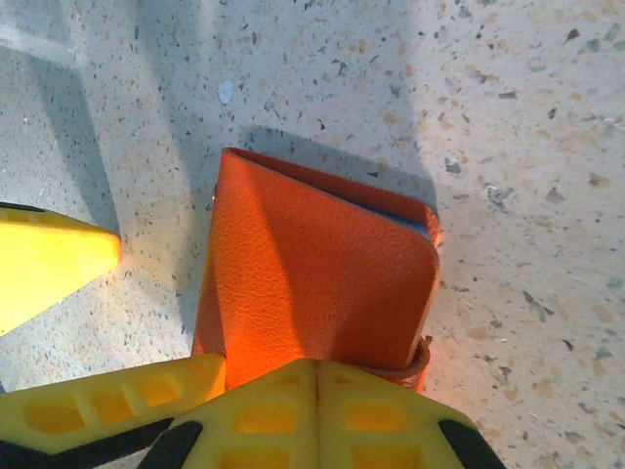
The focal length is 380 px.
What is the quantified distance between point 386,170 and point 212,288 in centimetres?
6.5

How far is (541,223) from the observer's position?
7.7 cm

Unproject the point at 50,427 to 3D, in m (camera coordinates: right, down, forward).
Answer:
(-0.054, 0.039, 0.078)

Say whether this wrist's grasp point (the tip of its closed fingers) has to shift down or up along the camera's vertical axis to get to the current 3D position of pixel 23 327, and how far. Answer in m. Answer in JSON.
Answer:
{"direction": "down", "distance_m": 0.033}

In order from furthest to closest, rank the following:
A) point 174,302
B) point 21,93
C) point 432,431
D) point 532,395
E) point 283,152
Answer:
point 21,93, point 174,302, point 283,152, point 532,395, point 432,431

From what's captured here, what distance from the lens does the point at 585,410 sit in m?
0.075

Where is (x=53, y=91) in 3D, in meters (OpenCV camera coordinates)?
(-0.148, -0.083, 0.214)

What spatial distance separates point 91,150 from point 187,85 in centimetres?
8.5

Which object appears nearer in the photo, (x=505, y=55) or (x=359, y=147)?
(x=505, y=55)

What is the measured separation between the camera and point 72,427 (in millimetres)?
80

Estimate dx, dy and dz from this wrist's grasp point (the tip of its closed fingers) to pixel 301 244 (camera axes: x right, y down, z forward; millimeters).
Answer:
(-5, -33, 5)

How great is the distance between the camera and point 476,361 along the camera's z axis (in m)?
0.087

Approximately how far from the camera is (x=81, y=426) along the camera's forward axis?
0.080 m

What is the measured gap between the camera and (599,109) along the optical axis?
7.0cm

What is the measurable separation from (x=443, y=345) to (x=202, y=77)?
11.8 centimetres

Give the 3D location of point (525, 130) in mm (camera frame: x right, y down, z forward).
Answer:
(43, -22, 77)

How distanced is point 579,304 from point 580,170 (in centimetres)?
2.6

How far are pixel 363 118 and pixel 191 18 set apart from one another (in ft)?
0.274

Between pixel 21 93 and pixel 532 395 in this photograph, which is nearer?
pixel 532 395

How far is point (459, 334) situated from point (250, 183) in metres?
0.066

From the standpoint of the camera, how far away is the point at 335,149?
4.13 inches

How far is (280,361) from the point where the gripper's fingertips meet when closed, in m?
0.017

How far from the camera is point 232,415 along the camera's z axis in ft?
0.219

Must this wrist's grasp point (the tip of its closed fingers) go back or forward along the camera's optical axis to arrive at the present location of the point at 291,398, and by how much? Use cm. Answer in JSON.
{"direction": "back", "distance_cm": 2.1}

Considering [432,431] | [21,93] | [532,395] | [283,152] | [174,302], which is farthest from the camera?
[21,93]

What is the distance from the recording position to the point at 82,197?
20.4 cm
